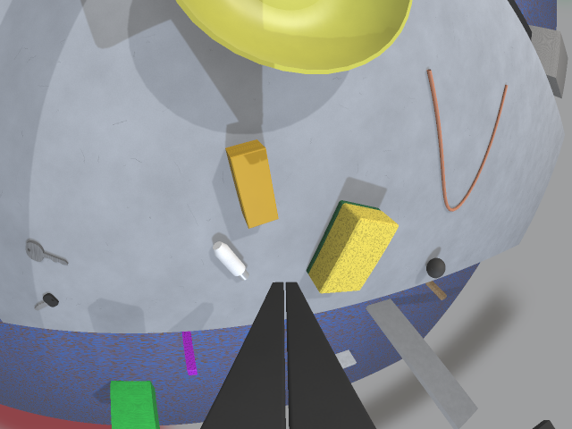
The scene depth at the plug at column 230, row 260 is 23.4 centimeters.
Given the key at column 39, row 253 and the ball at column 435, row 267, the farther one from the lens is the ball.
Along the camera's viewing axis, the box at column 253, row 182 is 18.8 centimeters out.
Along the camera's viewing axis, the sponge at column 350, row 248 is 24.9 centimeters out.
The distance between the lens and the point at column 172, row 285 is 24.3 centimeters.
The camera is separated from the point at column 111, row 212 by 18.1 centimeters.
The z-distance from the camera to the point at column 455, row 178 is 33.2 centimeters.
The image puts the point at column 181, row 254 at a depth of 22.9 centimeters.
